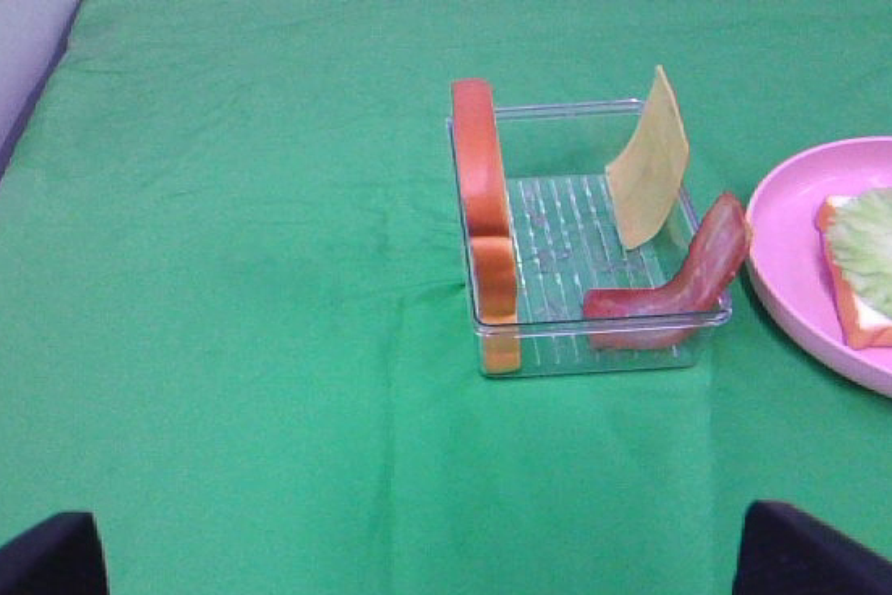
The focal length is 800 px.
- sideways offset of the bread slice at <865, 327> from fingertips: Right by 244 mm
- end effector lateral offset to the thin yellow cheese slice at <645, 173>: Right by 146 mm
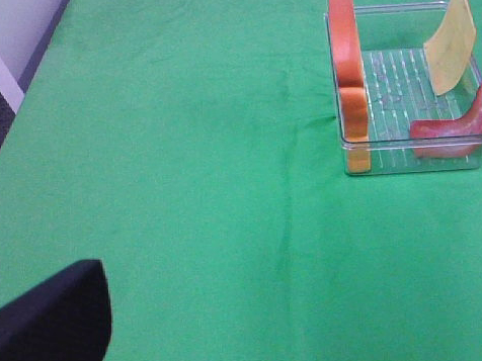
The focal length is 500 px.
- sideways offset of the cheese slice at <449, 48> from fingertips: Right by 146 mm
